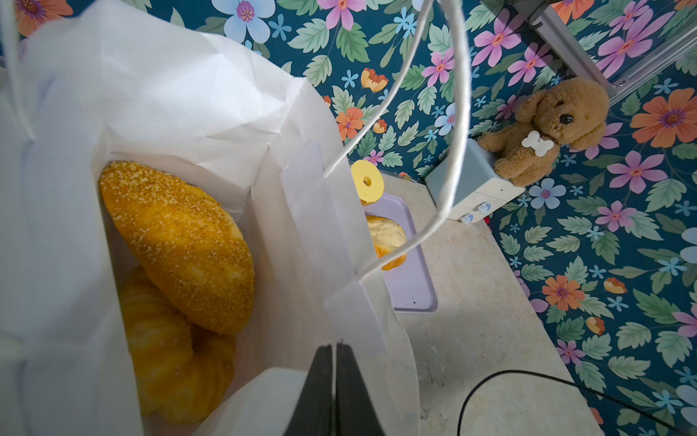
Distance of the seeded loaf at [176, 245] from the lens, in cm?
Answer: roughly 18 cm
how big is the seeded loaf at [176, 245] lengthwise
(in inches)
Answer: roughly 6 in
